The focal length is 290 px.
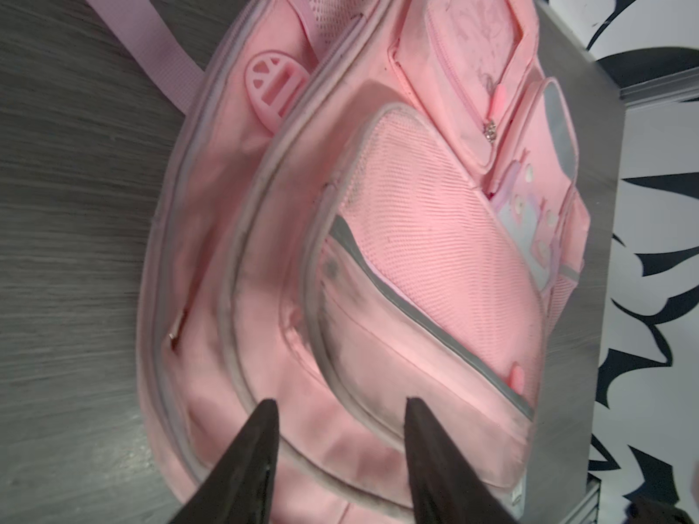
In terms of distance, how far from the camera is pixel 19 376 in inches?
5.07

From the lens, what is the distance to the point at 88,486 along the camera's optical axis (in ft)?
0.49

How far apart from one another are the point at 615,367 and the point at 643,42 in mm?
552

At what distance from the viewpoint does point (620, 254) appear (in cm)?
61.6

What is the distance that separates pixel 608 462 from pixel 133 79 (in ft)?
3.05

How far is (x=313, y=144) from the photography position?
14.0 centimetres

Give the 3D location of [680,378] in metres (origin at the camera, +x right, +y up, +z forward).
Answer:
(0.587, -0.194, 0.552)

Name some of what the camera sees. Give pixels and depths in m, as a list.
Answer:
- bag [408,272]: 0.165 m

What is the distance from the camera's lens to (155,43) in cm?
14.4

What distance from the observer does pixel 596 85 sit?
50.1cm

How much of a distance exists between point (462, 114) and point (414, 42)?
5.8 cm

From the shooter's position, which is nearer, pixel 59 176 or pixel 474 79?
pixel 59 176

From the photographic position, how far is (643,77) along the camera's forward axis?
55.5 centimetres

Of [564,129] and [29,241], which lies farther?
[564,129]

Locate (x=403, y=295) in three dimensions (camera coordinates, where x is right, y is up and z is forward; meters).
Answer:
(0.029, -0.017, 0.162)

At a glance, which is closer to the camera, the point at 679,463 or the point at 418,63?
the point at 418,63

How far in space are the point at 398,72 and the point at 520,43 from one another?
6.45 inches

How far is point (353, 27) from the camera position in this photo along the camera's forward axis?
0.497 feet
